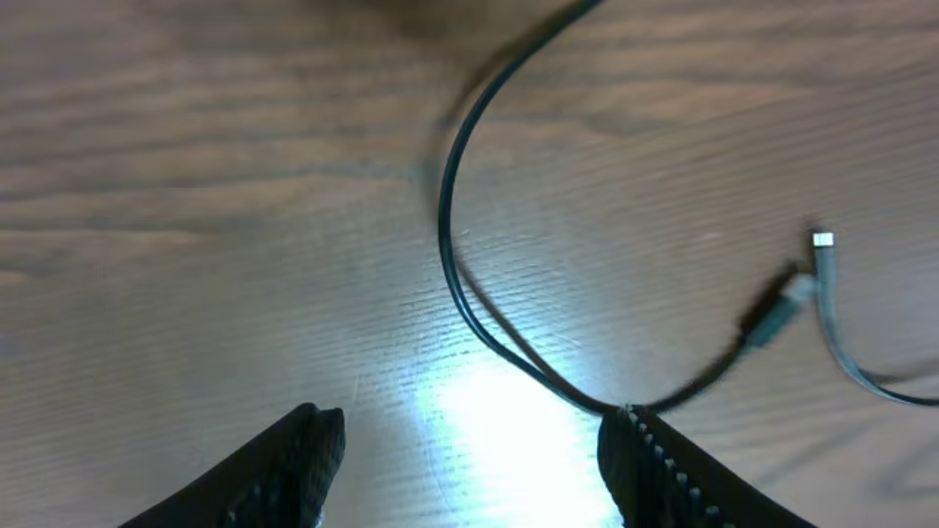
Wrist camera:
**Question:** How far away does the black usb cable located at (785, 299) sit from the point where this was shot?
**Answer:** around 229 mm

